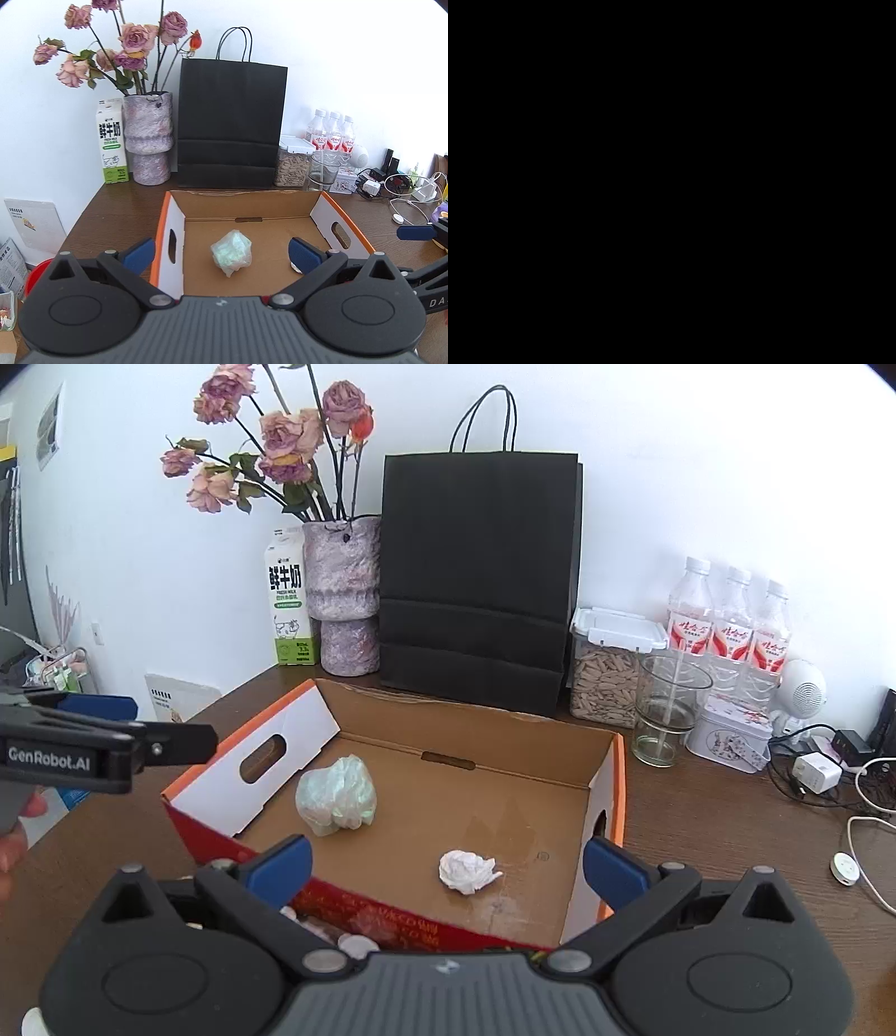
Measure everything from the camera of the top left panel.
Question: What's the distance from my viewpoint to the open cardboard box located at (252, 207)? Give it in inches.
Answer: 16.9 inches

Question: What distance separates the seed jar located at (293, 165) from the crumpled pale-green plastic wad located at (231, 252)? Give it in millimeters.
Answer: 356 millimeters

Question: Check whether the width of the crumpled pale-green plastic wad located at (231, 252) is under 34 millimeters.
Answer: no

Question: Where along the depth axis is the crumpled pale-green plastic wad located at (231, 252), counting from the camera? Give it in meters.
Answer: 0.293 meters

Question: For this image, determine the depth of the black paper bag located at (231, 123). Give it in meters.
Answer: 0.490 meters

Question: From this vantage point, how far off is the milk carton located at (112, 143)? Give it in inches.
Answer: 19.6 inches

